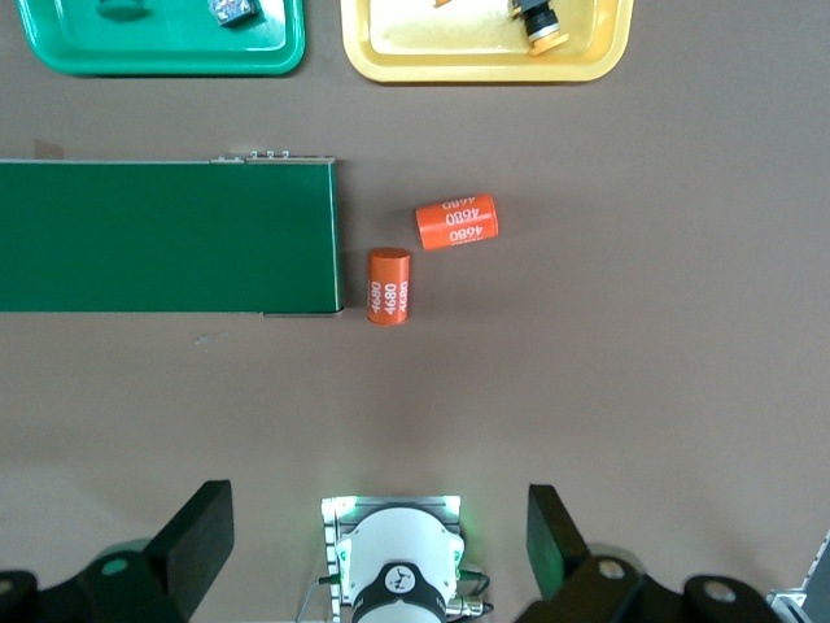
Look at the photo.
Is the measured width of the orange cylinder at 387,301 above 1 inch?
Answer:
Yes.
In the displayed image, does the orange cylinder lie down or up relative to the yellow tray at 396,39?
Answer:
Down.
If the camera stays put, does the green tray at 179,39 need to go right or left to end up horizontally centred?
Answer:
Right.
To land on the orange cylinder, should the green tray at 179,39 move up or down on screen?
Answer:
Down.
From the camera's view, does the green tray at 179,39 sit to the right or to the left of the yellow tray at 396,39?
Answer:
Left.
which direction does the green tray at 179,39 need to be dragged to reach the orange cylinder, right or left?
Answer:
Right.
